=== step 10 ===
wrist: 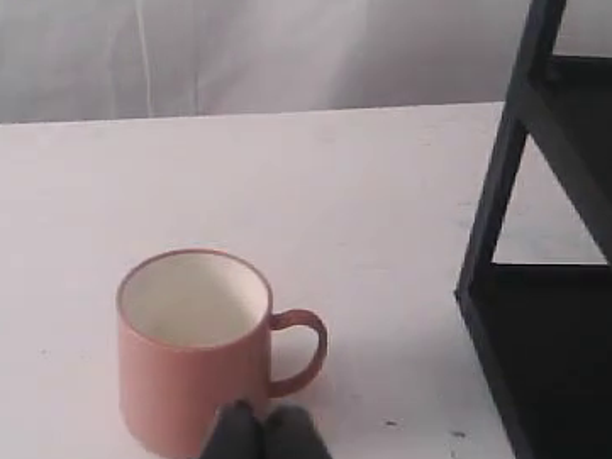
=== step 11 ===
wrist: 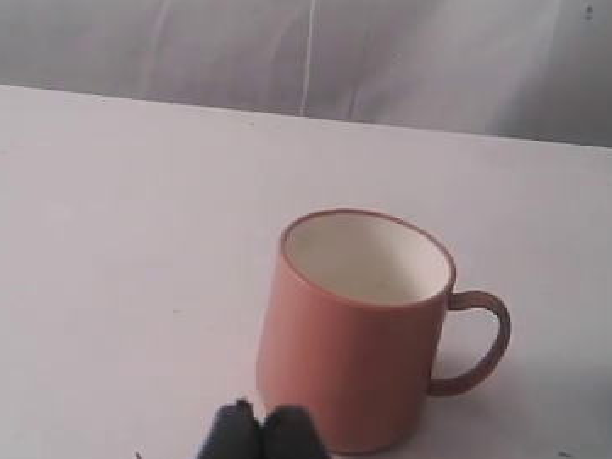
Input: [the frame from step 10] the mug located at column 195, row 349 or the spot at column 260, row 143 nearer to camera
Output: the mug located at column 195, row 349
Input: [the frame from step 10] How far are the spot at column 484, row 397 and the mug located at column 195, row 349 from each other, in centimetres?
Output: about 20.7cm
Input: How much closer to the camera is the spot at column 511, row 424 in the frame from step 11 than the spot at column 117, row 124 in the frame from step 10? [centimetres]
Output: 30.5cm
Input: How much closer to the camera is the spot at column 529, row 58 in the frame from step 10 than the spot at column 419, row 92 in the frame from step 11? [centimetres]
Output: 33.2cm
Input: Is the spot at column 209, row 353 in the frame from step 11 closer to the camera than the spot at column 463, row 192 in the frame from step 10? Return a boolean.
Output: true
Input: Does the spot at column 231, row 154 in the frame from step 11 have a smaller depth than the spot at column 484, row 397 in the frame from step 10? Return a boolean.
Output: false
